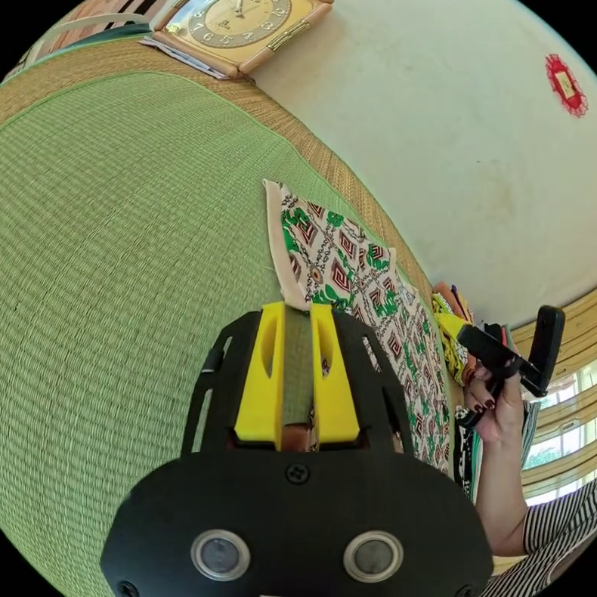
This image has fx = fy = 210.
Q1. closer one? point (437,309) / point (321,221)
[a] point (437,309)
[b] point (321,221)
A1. [b]

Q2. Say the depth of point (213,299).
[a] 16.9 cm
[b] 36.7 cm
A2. [a]

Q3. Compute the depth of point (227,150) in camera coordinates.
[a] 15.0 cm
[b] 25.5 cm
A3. [b]

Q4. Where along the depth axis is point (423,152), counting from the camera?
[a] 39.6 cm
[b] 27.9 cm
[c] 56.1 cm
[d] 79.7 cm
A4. [c]

